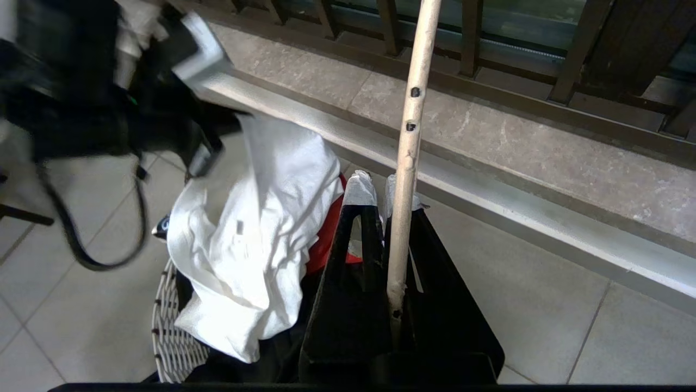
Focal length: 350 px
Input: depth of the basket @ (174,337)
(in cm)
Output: 51.3 centimeters
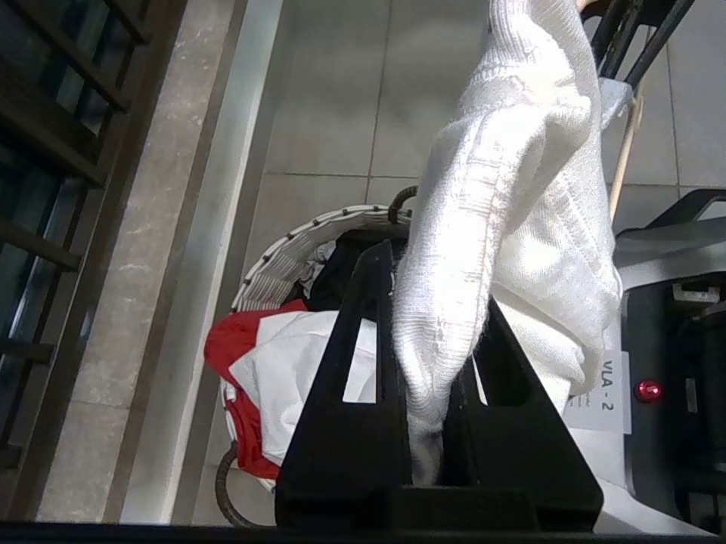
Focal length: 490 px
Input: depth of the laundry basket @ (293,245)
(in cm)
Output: 64.1 centimeters
